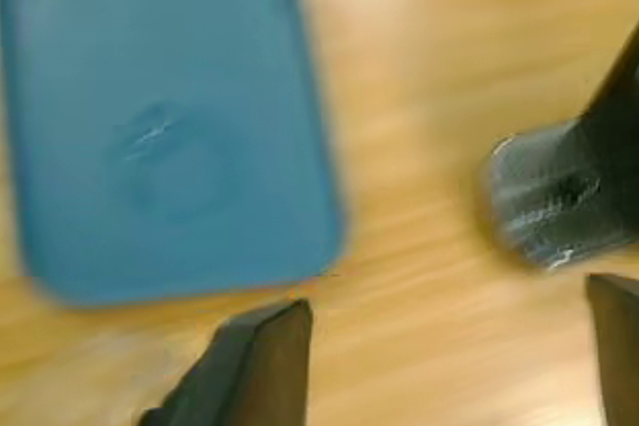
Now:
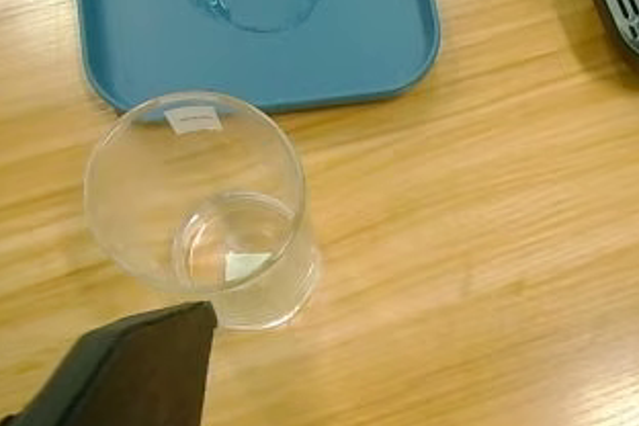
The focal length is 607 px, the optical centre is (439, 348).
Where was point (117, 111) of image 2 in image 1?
[49, 292]
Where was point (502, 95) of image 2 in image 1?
[400, 274]
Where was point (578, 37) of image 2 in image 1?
[467, 222]
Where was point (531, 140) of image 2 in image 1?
[424, 315]
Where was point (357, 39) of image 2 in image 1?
[272, 226]
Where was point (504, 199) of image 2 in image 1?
[400, 369]
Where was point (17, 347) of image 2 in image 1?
out of view
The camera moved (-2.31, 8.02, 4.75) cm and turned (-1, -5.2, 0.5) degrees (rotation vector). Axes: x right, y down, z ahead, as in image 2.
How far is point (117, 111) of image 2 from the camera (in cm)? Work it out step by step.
Same point in image 1: (49, 292)
Lens distortion: small
Without the rotation = (49, 292) rotated by (1, 5.2, -0.5) degrees = (122, 287)
Shift in y = 287 - 111 = 176 px
Pixels from centre = 287 - 348 = -61 px
Depth = (focal length * move down - pixels from centre * move ahead) / shift = (607 * 8.02 - (-61) * 4.75) / 176 = (4868.14 - (-289.75)) / 176 = 5157.89 / 176 = 29.3 cm
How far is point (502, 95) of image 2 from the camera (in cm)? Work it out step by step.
Same point in image 1: (400, 274)
Lens distortion: small
Without the rotation = (400, 274) rotated by (1, 5.2, -0.5) degrees = (454, 263)
Shift in y = 263 - 95 = 168 px
Pixels from centre = 263 - 348 = -85 px
Depth = (focal length * move down - pixels from centre * move ahead) / shift = (607 * 8.02 - (-85) * 4.75) / 168 = (4868.14 - (-403.75)) / 168 = 5271.89 / 168 = 31.4 cm
